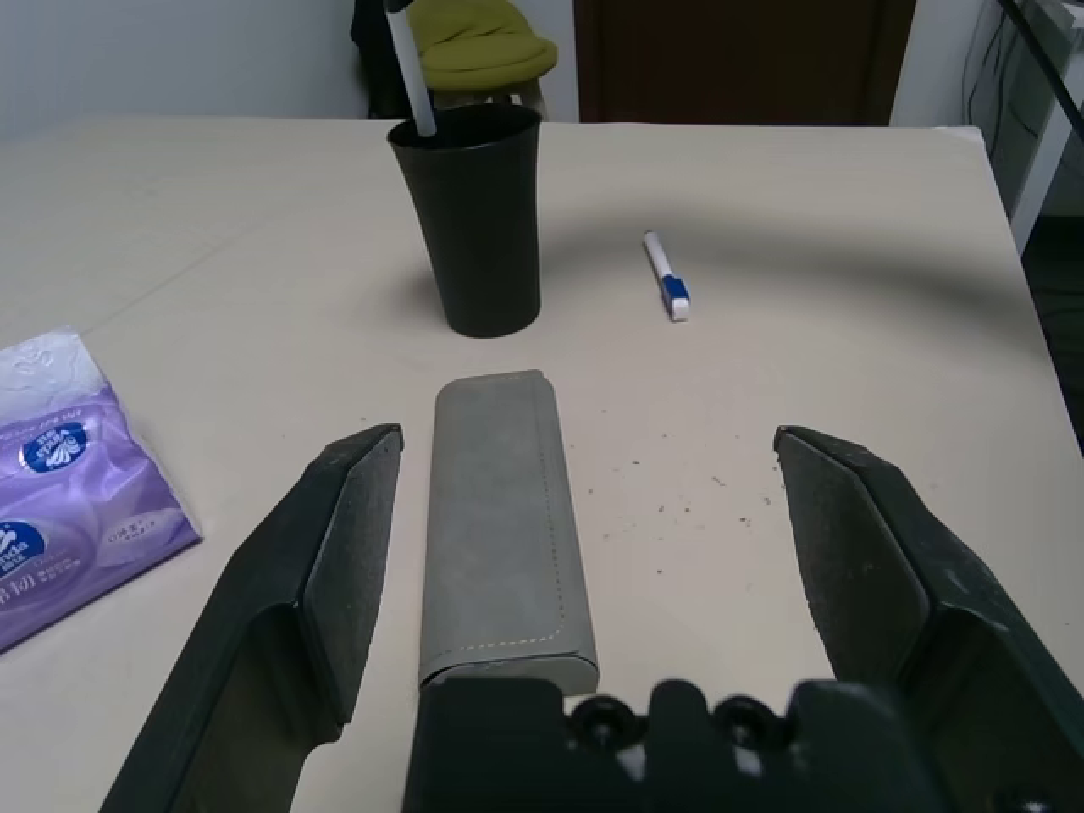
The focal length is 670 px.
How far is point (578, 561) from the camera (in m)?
0.243
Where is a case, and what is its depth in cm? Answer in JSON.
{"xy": [503, 527], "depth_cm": 24.7}
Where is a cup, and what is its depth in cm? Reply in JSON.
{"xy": [470, 219], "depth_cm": 34.5}
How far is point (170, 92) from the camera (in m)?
1.665
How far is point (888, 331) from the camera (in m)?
0.362
